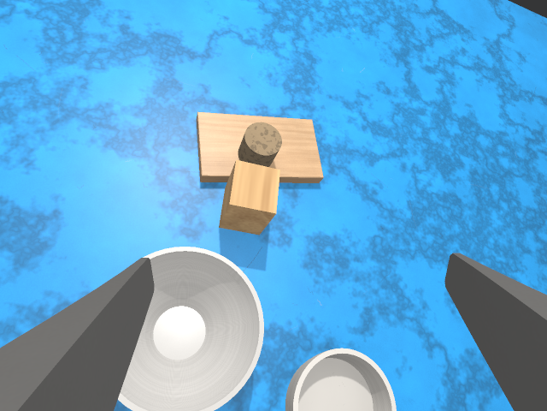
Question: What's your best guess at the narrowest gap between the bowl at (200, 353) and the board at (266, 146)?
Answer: 7.9 cm

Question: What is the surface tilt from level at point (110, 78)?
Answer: 0°

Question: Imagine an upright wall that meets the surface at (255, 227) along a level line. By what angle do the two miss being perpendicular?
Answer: 90°

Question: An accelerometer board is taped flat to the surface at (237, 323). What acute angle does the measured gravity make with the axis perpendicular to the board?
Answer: 55°

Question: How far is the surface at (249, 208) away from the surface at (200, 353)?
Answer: 10.5 cm

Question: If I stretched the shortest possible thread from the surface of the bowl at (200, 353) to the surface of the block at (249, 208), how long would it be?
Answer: 3.5 cm

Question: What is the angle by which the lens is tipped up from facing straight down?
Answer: 29°

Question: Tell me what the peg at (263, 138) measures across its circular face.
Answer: 3.1 cm

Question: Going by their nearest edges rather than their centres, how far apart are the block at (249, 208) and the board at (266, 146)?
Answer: 0.5 cm

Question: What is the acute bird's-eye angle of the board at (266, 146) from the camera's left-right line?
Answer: 8°

